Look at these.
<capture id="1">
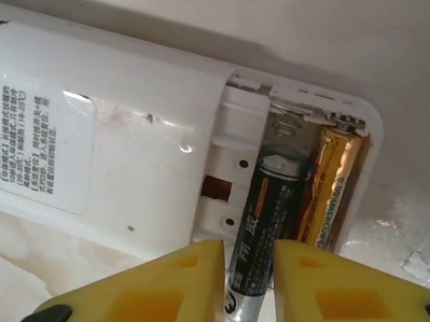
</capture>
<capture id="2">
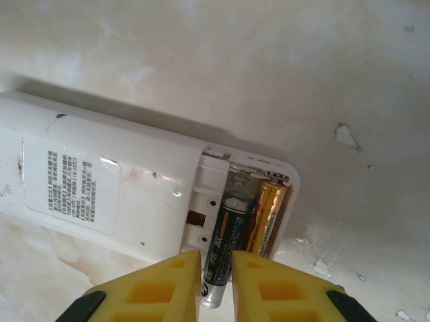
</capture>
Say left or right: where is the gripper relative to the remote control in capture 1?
Right
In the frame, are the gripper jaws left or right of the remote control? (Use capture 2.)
Right
